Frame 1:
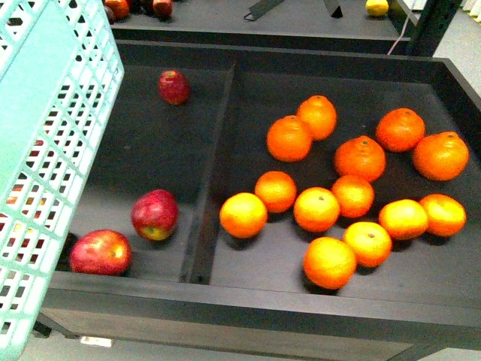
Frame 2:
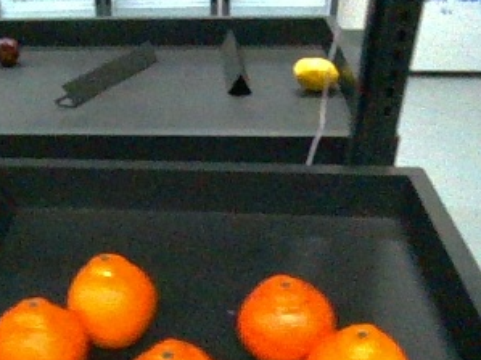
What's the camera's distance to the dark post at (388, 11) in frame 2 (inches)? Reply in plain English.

The dark post at (388, 11) in frame 2 appears at a camera distance of 34.4 inches.

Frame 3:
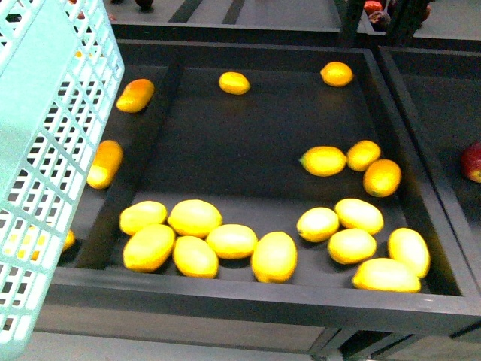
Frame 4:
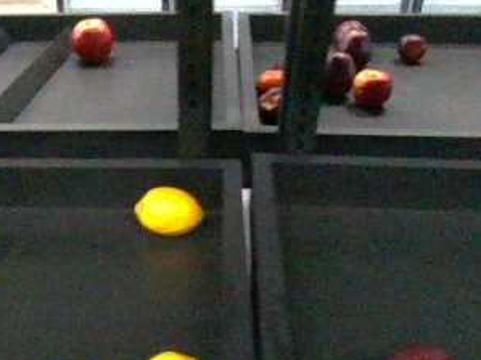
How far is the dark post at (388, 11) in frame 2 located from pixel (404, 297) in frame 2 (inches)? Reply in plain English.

The direct distance between the dark post at (388, 11) in frame 2 and pixel (404, 297) in frame 2 works out to 14.4 inches.

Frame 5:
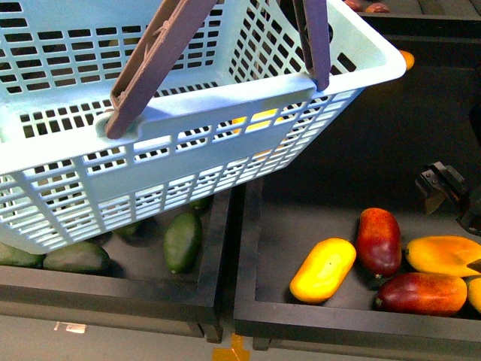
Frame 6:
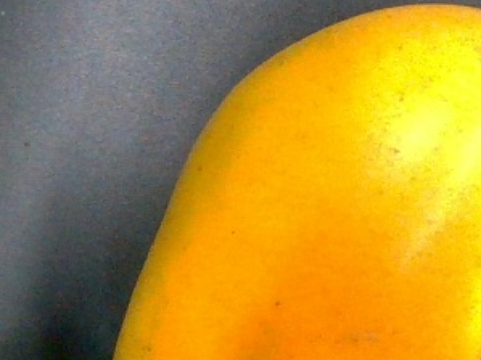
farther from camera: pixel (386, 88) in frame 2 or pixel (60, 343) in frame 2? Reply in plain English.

Checking pixel (386, 88) in frame 2 against pixel (60, 343) in frame 2, the farther from the camera turns out to be pixel (386, 88) in frame 2.

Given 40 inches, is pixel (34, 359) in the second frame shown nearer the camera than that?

Yep.

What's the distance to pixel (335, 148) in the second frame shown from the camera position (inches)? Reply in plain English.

Measured from the camera, pixel (335, 148) in the second frame shown is 40.8 inches away.

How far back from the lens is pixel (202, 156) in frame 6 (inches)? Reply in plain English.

The depth of pixel (202, 156) in frame 6 is 4.3 inches.

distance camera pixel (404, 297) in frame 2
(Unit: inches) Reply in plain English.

The camera is separated from pixel (404, 297) in frame 2 by 30.6 inches.

